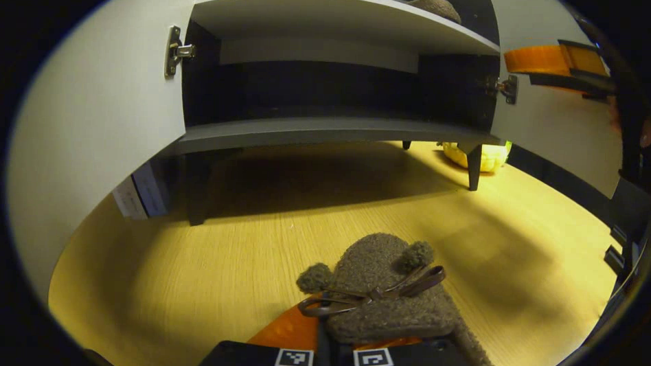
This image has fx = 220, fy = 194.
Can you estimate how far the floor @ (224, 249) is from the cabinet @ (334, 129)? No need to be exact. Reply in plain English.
Around 20 centimetres.

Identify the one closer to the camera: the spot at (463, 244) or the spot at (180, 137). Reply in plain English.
The nearer one is the spot at (180, 137).

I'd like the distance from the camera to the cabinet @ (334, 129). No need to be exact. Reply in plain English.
23 centimetres.

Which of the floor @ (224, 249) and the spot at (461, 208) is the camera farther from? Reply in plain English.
My answer is the spot at (461, 208).

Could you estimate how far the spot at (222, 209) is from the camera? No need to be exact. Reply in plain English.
29 centimetres.

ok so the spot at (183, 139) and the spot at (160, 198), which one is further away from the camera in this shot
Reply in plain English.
I'd go with the spot at (160, 198).

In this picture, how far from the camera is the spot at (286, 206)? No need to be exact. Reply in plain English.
I'd say 31 centimetres.

